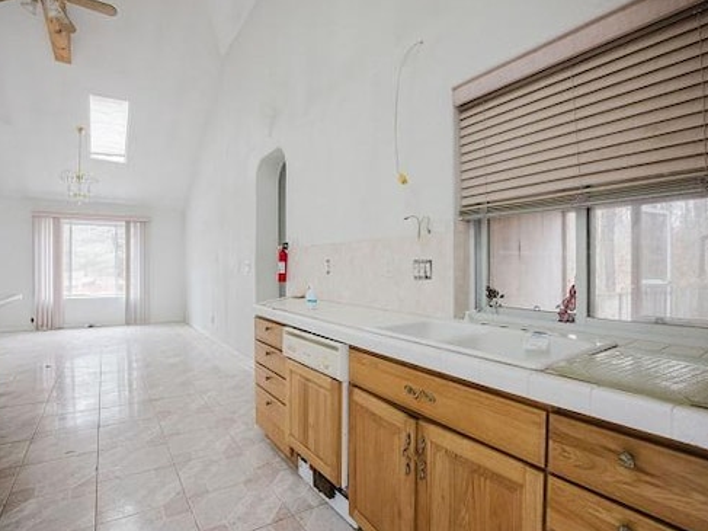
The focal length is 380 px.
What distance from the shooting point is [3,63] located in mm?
4490

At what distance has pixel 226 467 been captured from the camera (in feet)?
7.41

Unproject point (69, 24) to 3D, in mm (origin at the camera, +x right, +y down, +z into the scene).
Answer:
(-2723, -2307, 3559)

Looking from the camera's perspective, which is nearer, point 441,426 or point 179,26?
point 441,426

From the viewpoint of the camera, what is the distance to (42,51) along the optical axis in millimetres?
4471

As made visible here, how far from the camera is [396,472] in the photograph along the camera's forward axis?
138 centimetres

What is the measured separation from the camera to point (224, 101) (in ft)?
16.9

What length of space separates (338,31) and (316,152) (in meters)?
0.85

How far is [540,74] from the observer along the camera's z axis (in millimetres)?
1537

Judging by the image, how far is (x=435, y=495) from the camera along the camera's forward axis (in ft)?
4.03

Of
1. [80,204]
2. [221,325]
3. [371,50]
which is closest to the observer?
[371,50]

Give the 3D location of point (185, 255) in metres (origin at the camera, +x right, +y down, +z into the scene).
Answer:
(-3.51, -0.22, 7.88)

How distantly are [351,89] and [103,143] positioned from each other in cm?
541

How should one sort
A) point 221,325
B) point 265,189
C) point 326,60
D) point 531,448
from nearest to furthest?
point 531,448
point 326,60
point 265,189
point 221,325

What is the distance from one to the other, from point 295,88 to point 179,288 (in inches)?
235

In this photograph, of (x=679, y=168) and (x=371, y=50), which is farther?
(x=371, y=50)

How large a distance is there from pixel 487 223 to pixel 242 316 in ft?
11.4

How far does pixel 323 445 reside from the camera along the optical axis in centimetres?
179

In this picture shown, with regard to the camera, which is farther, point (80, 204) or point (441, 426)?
point (80, 204)

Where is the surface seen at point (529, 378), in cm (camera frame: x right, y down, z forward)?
(44, 28, 97)

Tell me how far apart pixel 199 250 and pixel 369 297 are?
5.10 metres

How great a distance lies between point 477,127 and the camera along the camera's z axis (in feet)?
5.86

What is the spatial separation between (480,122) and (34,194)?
26.0ft
